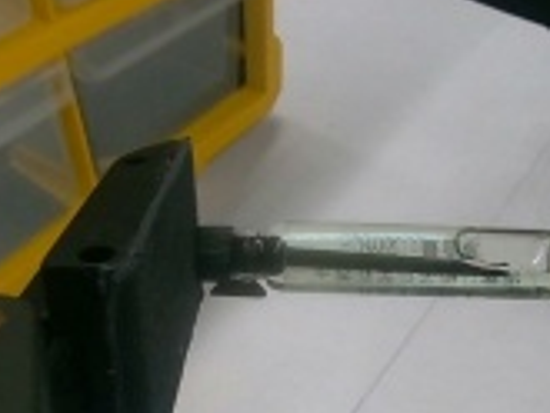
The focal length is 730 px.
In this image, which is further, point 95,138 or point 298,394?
point 95,138

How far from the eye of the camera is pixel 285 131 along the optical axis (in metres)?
0.439

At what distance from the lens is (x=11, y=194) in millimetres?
321

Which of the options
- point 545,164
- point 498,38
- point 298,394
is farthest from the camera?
point 498,38

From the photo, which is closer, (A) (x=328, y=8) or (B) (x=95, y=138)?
(B) (x=95, y=138)

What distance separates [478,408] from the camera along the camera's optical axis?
0.998 ft

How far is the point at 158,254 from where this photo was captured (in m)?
0.088

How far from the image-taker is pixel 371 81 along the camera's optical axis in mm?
479

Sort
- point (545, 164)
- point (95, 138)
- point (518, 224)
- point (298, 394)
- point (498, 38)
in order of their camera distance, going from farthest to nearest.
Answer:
point (498, 38)
point (545, 164)
point (518, 224)
point (95, 138)
point (298, 394)

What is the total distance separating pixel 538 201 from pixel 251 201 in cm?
16.1

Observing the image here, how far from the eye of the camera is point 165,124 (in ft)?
1.269

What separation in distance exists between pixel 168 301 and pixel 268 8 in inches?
12.70

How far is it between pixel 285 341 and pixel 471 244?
24.4cm

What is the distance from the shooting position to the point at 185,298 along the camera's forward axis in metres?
0.099

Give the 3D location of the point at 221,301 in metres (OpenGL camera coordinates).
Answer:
(-0.025, -0.046, -0.346)

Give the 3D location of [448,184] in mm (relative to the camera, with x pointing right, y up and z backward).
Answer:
(99, 12, -408)

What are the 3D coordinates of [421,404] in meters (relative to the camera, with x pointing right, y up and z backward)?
(0.064, -0.086, -0.306)

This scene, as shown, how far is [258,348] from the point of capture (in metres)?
0.327

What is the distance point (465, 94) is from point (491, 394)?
0.226 m

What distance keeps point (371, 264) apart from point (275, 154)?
33.3cm

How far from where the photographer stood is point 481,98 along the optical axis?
18.46 inches

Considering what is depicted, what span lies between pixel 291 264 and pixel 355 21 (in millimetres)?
466

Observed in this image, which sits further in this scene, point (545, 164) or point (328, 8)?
point (328, 8)
